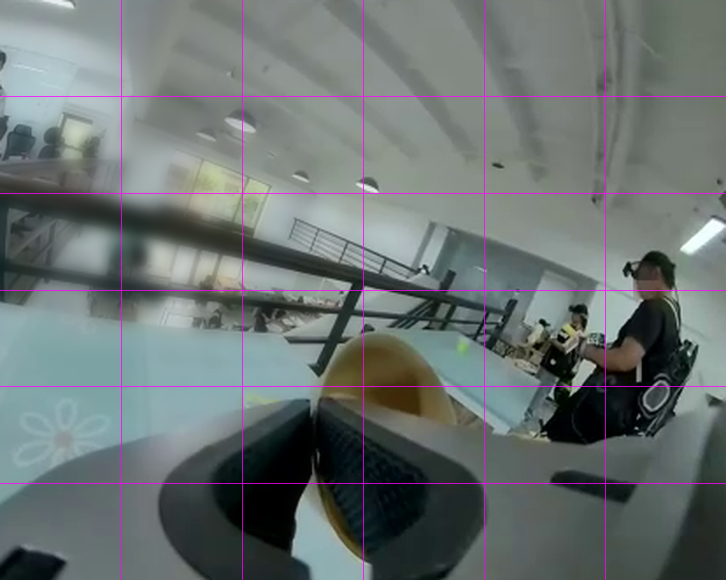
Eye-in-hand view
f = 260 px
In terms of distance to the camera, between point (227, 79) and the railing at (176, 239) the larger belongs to point (227, 79).
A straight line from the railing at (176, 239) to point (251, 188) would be 6.4 m long.
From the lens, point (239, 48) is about 2.9 m away.
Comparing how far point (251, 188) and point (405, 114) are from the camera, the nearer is point (405, 114).
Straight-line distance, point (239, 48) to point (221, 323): 5.0 m.
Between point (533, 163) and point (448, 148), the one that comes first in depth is point (533, 163).
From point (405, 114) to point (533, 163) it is 2.4 m.
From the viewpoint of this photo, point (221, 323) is 4.8 m away.
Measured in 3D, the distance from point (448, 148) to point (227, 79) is 4.6 m.
